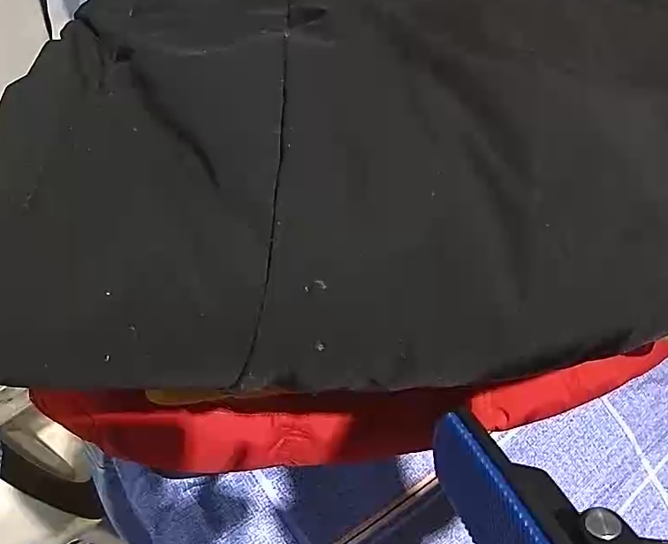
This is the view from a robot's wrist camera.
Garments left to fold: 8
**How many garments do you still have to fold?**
8 garments

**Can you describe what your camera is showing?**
A black piece of fabric, apparently a garment, lies over a red one on a blue cloth with pale lines, with a blue-padded gripper finger at the lower right.

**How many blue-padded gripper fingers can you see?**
I can see one blue-padded gripper finger.

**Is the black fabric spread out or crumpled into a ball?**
Spread out, with some creases

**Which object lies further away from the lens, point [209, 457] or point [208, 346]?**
point [209, 457]

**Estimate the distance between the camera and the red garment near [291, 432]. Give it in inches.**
13.1

